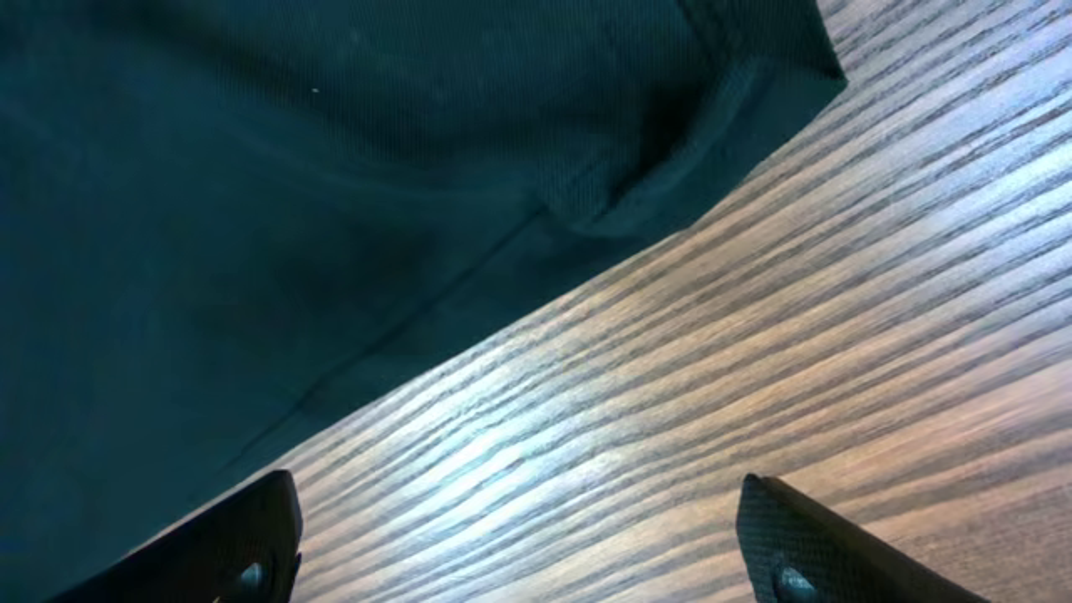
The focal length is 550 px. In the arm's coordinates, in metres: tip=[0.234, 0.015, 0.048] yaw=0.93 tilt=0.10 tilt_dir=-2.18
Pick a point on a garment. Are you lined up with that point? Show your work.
Garment: pixel (319, 181)
Going straight down, the gripper lands at: (553, 333)
Error right in the image ≈ -0.060 m
Error up in the image ≈ 0.041 m
Image right, in the arm's axes = (cos(yaw), sin(yaw)) = (cos(0.93), sin(0.93)) = (0.598, 0.802)
Image up, in the arm's axes = (-sin(yaw), cos(yaw)) = (-0.802, 0.598)
Move = error right · image right + error up · image up = -0.060 · (0.598, 0.802) + 0.041 · (-0.802, 0.598) = (-0.069, -0.024) m
Goal = tip + move = (0.234, 0.015) + (-0.069, -0.024) = (0.165, -0.009) m
Distance to move = √((-0.069)² + (-0.024)²) = 0.073 m
Lined up (within 0.02 m)? 0.073 ≥ 0.02, so no
